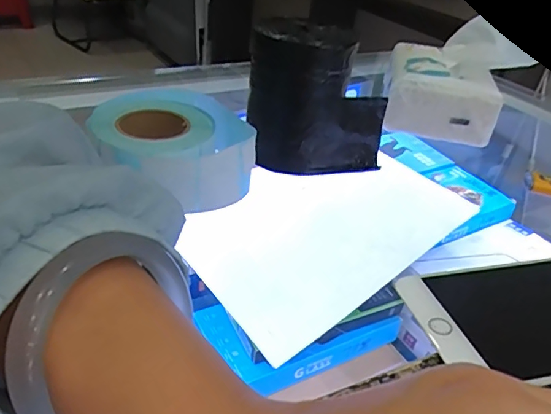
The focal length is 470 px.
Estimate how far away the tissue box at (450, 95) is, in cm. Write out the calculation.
Opposite edges: (384, 81), (502, 106)
True size ≈ 11.1 cm
Size in the image = sqrt((502 - 384)^2 + (106 - 81)^2) = 121 px
Depth = focal length * true size / size in the image = 470 * 11.1 / 121 = 43.1 cm
